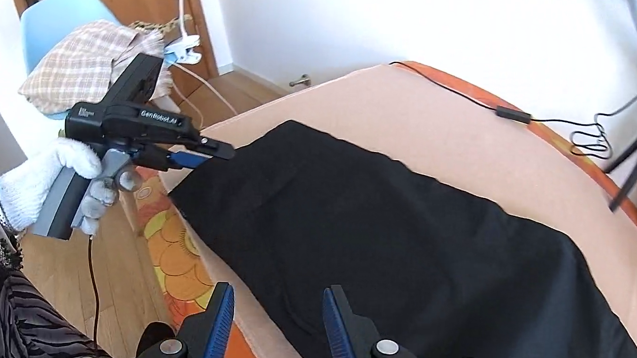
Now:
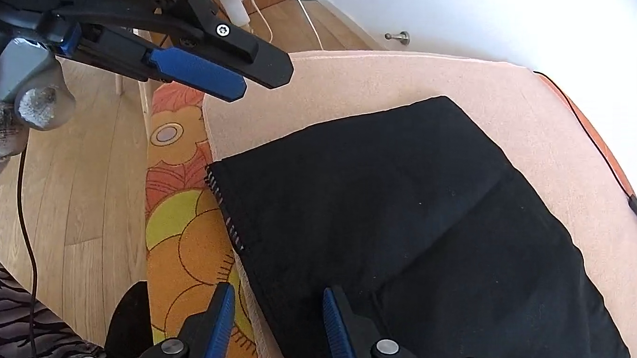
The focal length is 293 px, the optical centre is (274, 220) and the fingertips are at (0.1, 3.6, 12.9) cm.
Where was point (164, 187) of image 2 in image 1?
[149, 214]
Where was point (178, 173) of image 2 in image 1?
[154, 206]
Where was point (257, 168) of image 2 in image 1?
[189, 191]
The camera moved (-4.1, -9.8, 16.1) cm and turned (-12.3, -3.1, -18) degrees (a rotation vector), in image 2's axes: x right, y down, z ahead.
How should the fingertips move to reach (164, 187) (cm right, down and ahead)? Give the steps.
Match in image 1: (149, 214)
Lens distortion: small
With the camera's turn undone = (149, 214) rotated by (12.3, 3.1, 18) degrees = (180, 114)
Shift in y = 114 - 187 = -73 px
Pixels from centre = 114 - 220 = -106 px
Depth = (focal length · move down - pixels from centre · move ahead) / shift = (293 · (-9.8) - (-106) · 16.1) / (-73) = (-2871.4 - (-1706.6)) / (-73) = -1164.8 / (-73) = 16.0 cm
Right of the camera ≈ -6.3 cm
Down from the camera ≈ -1.9 cm
Offset = (right, down, depth) - fingertips = (-6.3, -1.9, 16.0) - (0.1, 3.6, 12.9) = (-6.4, -5.5, 3.1) cm
Would the fingertips close on that exact spot? no
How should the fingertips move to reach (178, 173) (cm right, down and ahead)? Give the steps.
Match in image 1: (154, 206)
Lens distortion: too large to triangulate
Depth by eye ≈ 17.1 cm
Right of the camera ≈ -5.9 cm
Down from the camera ≈ -2.9 cm
Offset = (right, down, depth) - fingertips = (-5.9, -2.9, 17.1) - (0.1, 3.6, 12.9) = (-6.0, -6.5, 4.2) cm
Would the fingertips close on that exact spot? no
